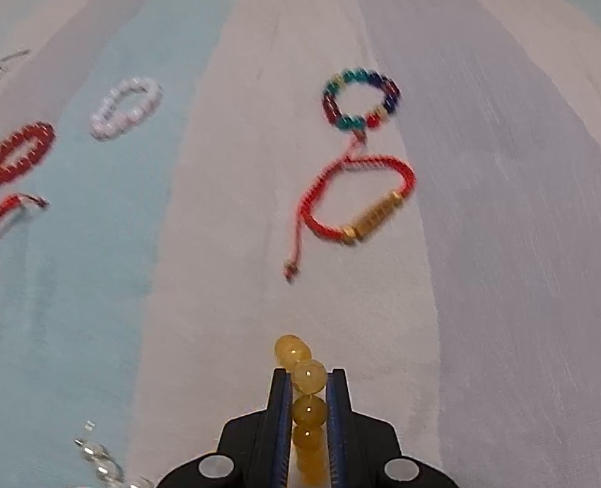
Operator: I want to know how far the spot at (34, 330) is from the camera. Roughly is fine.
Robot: About 0.23 m.
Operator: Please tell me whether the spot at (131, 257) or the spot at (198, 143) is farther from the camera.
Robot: Looks like the spot at (198, 143).
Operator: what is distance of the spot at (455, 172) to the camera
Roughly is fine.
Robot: 0.26 m.
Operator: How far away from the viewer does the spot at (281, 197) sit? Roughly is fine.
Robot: Its depth is about 0.26 m.
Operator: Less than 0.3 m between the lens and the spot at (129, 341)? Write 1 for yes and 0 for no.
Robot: 1
